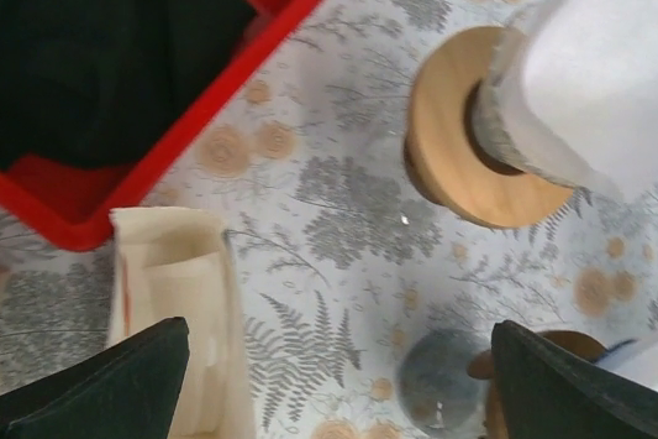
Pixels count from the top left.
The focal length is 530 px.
### Give the distance from the end effector fingertips to the wooden disc at x=500, y=200. In inches, please.
7.4 inches.

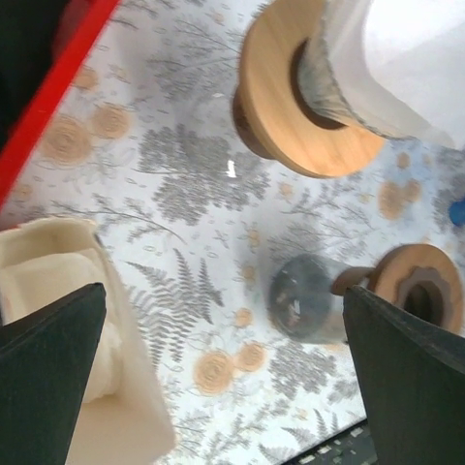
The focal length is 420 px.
### Give the distance from the end effector fingertips to the floral table cover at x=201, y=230. In inches, please.
9.2 inches.

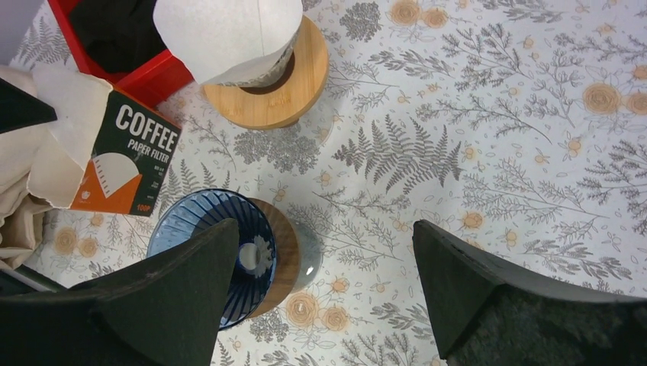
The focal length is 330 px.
### Give the distance from the end effector fingertips to the floral table cover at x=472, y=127. In inches, please.
12.7 inches.

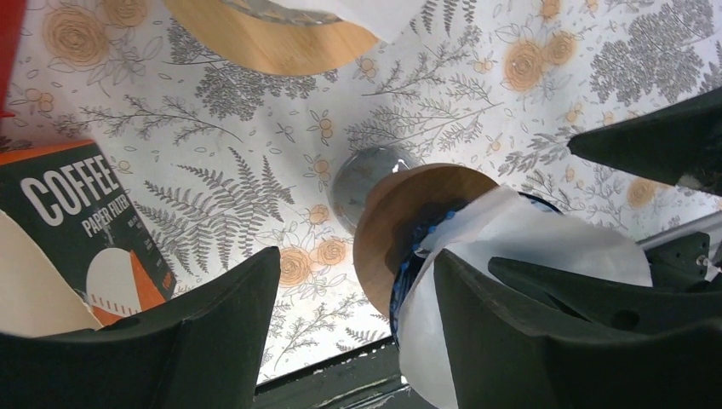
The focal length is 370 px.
### Give the distance from the end effector fingertips to the wooden disc at x=277, y=48. In inches, please.
3.7 inches.

